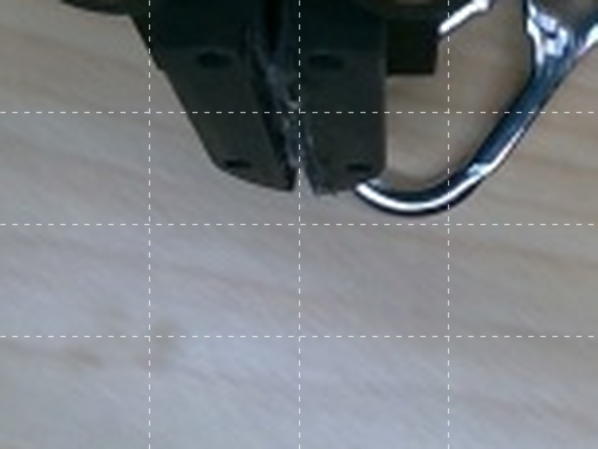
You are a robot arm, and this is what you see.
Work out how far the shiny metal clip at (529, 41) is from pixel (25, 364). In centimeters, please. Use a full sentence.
The shiny metal clip at (529, 41) and pixel (25, 364) are 8.4 centimetres apart.
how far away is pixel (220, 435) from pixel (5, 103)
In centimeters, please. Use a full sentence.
The distance of pixel (5, 103) from pixel (220, 435) is about 5.6 centimetres.
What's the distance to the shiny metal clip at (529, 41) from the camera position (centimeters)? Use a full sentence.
From the lens, the shiny metal clip at (529, 41) is about 10.7 centimetres away.
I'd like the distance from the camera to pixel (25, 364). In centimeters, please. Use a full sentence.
The distance from the camera to pixel (25, 364) is 12.8 centimetres.
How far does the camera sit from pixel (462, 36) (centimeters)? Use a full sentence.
The distance between the lens and pixel (462, 36) is 10.8 centimetres.
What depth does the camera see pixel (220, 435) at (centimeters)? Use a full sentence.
Pixel (220, 435) sits 12.3 centimetres from the camera.
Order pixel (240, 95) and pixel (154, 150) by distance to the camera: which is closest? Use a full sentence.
Between pixel (240, 95) and pixel (154, 150), the one more in the foreground is pixel (240, 95).
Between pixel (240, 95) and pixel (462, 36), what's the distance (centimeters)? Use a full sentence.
The direct distance between pixel (240, 95) and pixel (462, 36) works out to 4.0 centimetres.
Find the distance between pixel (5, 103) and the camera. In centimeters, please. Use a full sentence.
The photo places pixel (5, 103) at a depth of 12.3 centimetres.
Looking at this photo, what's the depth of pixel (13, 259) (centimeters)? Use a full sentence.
Pixel (13, 259) has a depth from the camera of 12.6 centimetres.
